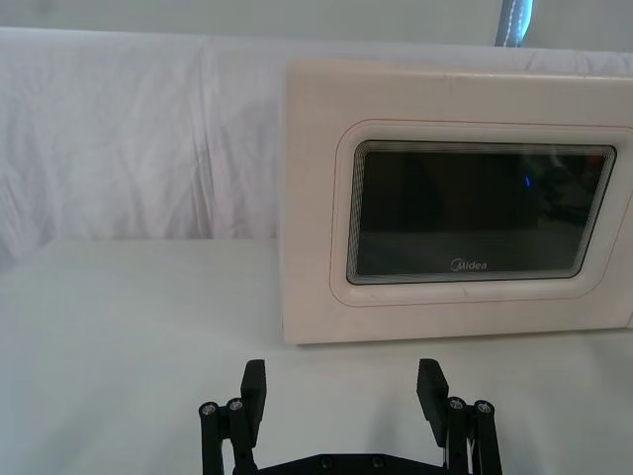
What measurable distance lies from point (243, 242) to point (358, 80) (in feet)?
1.293

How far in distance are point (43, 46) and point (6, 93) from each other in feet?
0.303

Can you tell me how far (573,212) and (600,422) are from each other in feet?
0.572

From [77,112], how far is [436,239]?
0.576 meters

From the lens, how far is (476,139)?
0.305 metres

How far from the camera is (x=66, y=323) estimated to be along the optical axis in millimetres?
415

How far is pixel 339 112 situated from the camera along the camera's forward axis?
0.922 feet

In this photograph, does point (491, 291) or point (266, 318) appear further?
point (266, 318)

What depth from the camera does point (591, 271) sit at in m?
0.373

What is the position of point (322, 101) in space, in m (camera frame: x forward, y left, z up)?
(0.276, -0.003, 0.096)

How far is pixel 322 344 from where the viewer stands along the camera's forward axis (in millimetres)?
390

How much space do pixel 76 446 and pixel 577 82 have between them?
0.462 meters

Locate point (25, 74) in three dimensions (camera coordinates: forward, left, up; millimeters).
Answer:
(575, 435, 242)

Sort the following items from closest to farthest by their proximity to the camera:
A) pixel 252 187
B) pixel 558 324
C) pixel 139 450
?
pixel 139 450, pixel 558 324, pixel 252 187

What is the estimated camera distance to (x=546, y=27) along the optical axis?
87.5cm

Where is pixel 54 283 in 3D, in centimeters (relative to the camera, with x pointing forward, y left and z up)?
(48.8, 33.2, -5.7)

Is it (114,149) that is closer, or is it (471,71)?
(471,71)

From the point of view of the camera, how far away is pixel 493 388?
13.36 inches

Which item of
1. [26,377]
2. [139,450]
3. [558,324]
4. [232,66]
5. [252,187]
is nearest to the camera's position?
[139,450]

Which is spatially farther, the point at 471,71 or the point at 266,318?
the point at 266,318

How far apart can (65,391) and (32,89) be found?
48.6 cm

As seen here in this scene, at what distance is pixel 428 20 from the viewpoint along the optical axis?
84.6 cm

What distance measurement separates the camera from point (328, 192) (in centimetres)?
30.4
